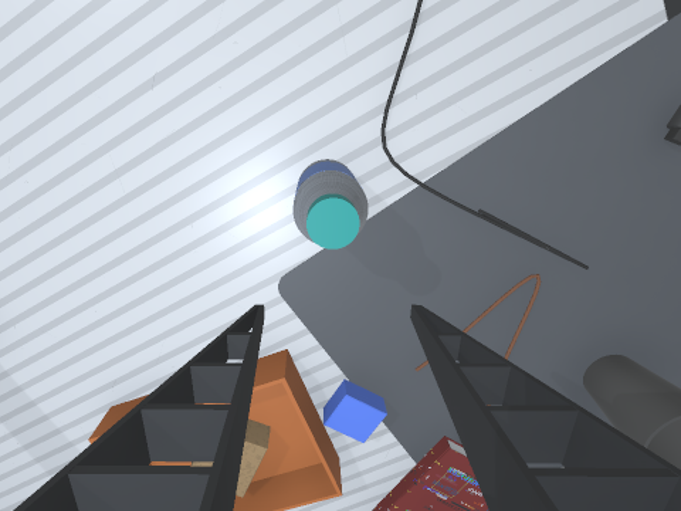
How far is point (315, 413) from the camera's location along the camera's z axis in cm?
38.8

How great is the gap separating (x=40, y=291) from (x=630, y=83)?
51.2 cm

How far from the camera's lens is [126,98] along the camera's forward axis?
284 mm

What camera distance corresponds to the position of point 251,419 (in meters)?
0.392

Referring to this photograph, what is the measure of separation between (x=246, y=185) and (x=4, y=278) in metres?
0.241

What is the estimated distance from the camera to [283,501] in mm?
388

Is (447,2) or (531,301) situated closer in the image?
(447,2)

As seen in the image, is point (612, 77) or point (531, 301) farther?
point (531, 301)

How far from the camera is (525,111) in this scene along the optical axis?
1.023 feet

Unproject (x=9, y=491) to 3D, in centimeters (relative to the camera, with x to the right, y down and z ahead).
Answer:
(-38.1, 27.2, 41.1)

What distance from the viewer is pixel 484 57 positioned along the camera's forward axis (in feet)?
0.972

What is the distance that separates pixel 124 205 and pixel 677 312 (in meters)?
0.495

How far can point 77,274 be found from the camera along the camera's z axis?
32.9 cm

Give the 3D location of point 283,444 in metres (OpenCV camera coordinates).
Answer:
(-0.063, 0.200, 0.406)

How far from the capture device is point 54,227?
31.3 cm

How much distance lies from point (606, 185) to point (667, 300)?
0.129 metres
